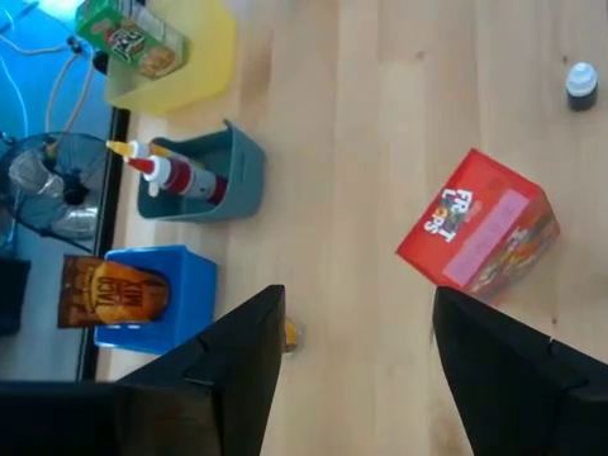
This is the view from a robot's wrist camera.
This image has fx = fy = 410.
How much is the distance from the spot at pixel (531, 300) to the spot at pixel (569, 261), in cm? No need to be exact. approx. 4 centimeters
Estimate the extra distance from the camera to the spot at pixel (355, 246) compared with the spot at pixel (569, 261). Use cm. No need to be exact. approx. 10 centimeters
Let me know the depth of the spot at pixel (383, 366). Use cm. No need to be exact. approx. 35 centimeters
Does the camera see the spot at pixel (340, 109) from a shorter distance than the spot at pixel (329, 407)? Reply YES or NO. NO
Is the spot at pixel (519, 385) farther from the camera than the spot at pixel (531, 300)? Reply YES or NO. NO
